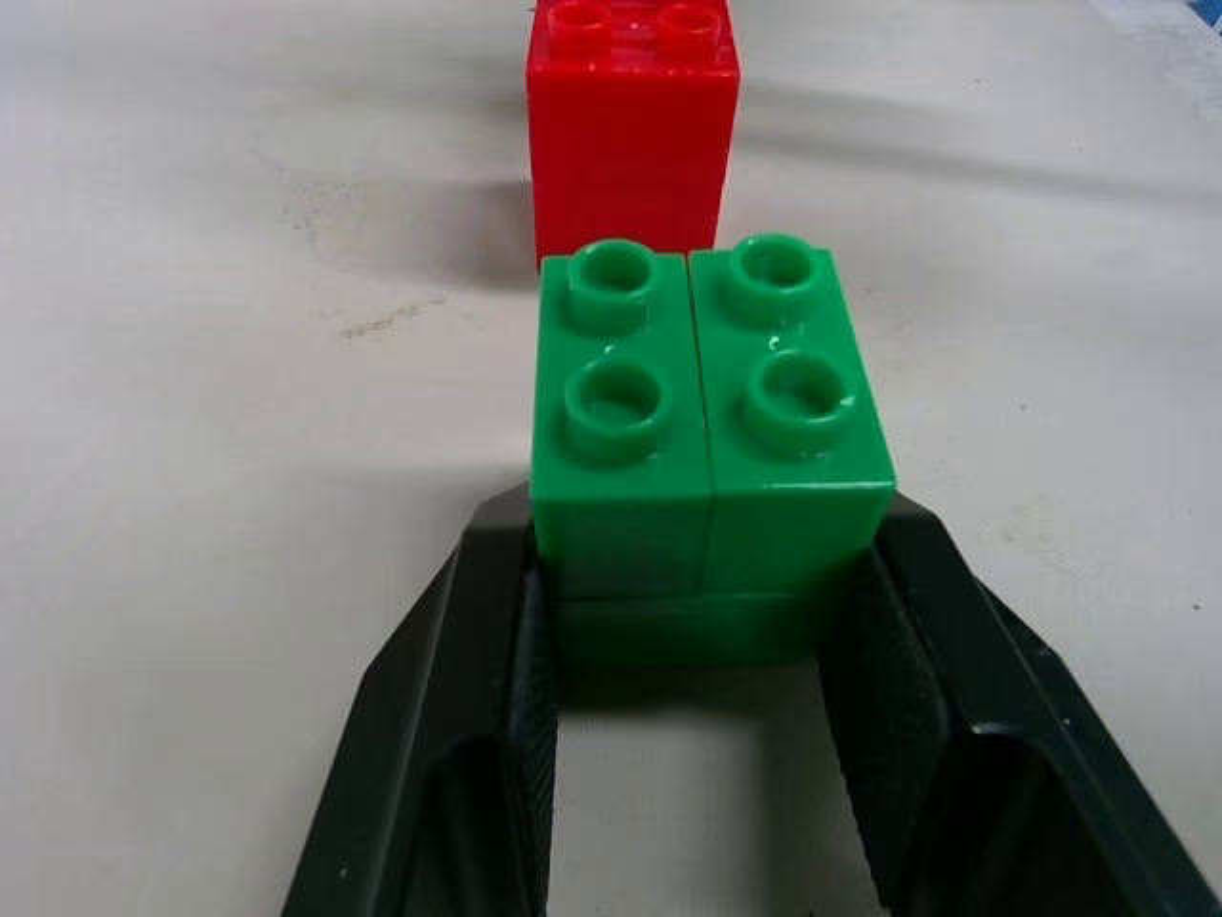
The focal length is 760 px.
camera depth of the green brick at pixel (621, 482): 2.7 inches
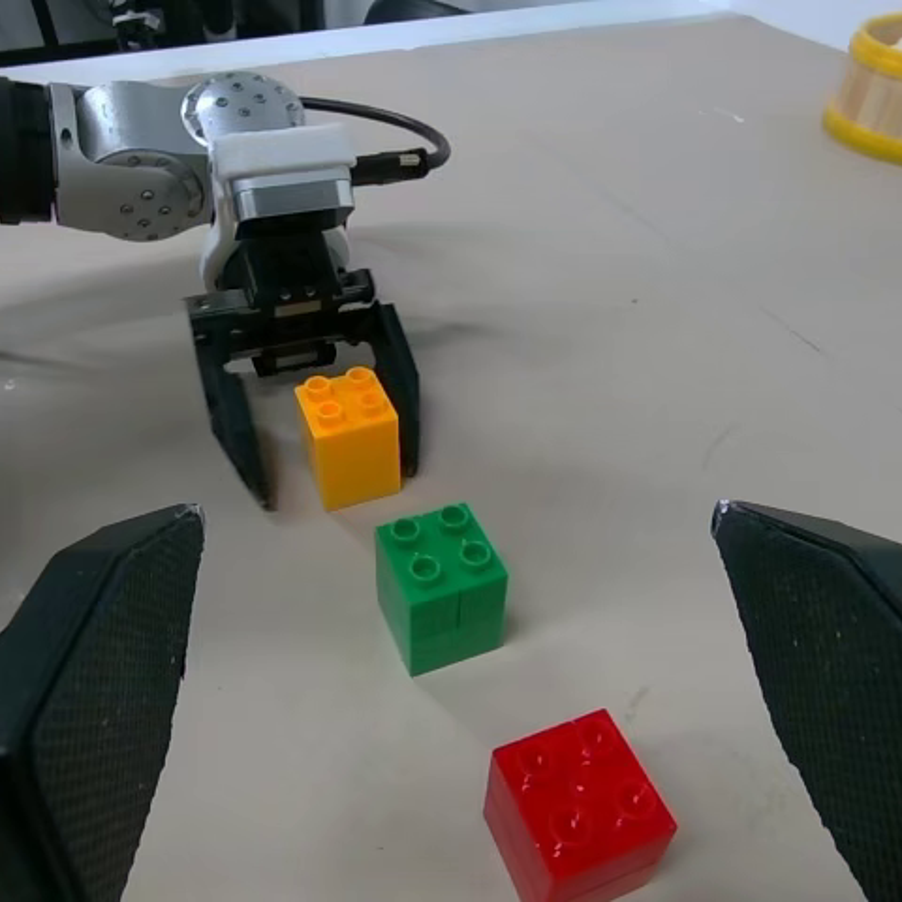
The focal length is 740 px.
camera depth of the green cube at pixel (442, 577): 8.2 inches
